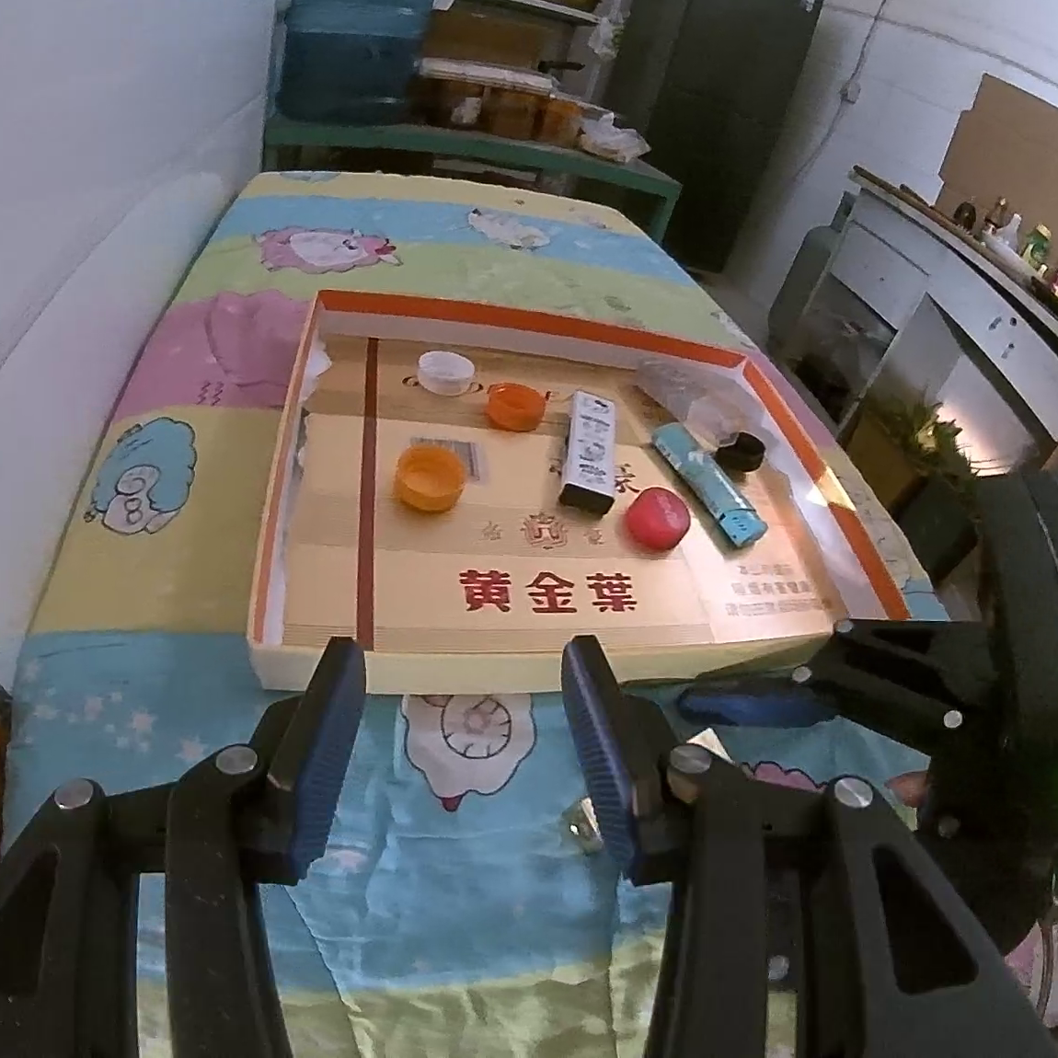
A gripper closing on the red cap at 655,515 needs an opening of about 3 centimetres.
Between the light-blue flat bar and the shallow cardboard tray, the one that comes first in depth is the shallow cardboard tray.
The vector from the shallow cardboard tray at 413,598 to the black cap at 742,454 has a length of 21 centimetres.
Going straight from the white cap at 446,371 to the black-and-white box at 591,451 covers 9 centimetres.
